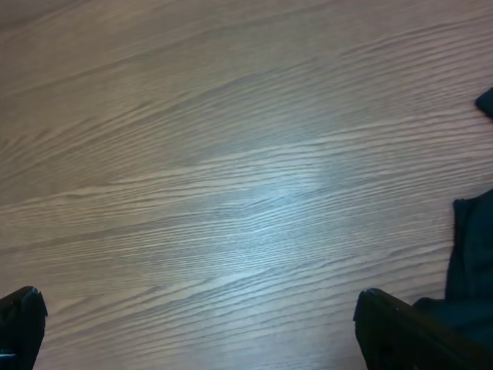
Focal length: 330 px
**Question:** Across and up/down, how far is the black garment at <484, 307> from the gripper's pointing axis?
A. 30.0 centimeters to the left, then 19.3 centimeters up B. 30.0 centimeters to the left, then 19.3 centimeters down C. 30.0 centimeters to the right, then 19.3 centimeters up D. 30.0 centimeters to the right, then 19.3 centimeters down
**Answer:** D

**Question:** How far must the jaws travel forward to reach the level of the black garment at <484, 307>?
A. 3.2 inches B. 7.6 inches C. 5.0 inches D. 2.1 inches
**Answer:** B

